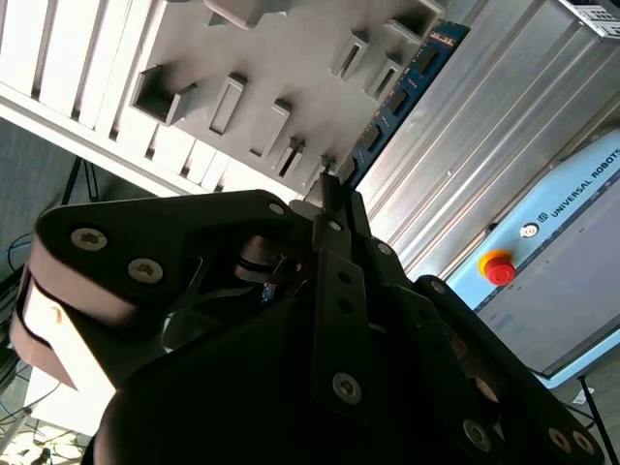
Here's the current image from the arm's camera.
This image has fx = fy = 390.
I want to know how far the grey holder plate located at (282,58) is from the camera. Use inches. About 13.4 inches.
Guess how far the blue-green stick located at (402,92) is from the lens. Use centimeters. About 15.0 centimeters.
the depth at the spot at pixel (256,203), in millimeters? About 116 millimeters.
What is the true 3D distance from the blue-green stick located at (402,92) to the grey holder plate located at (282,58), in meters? About 0.223 meters.
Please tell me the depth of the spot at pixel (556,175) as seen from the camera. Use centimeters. About 35.8 centimeters.
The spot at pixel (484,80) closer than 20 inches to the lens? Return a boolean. True
